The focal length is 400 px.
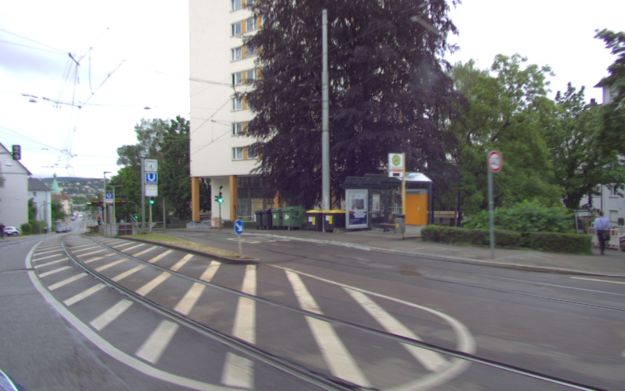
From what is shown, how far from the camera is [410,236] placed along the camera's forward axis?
49.7 feet

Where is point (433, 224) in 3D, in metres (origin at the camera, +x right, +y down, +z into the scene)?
(4.63, 1.10, 15.00)

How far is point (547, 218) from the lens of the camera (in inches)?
552

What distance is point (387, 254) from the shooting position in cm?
1145

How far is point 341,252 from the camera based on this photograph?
39.3 ft

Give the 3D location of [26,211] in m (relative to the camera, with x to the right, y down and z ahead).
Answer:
(-52.64, 2.78, 76.16)

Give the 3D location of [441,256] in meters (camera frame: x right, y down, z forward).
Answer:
(3.70, 1.69, 11.18)

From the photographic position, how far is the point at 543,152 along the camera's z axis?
2513 centimetres

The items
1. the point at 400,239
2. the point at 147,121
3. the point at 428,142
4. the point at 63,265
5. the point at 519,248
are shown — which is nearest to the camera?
the point at 63,265

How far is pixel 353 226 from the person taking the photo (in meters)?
20.5

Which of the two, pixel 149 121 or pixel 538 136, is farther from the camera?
pixel 149 121

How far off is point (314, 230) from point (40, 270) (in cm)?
1209

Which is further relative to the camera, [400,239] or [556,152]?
[556,152]

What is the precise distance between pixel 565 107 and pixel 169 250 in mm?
31854

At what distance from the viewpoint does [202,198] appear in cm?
5949

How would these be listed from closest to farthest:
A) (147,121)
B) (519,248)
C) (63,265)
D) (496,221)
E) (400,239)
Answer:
(63,265) → (519,248) → (496,221) → (400,239) → (147,121)

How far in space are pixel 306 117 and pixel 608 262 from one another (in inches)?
685

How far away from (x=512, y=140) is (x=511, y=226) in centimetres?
1372

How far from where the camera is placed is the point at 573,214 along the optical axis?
47.6 feet

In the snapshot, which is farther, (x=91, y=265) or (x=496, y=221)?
(x=496, y=221)

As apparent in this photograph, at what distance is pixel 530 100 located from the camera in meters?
25.1

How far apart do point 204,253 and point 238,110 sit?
34543 mm

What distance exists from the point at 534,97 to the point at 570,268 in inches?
798
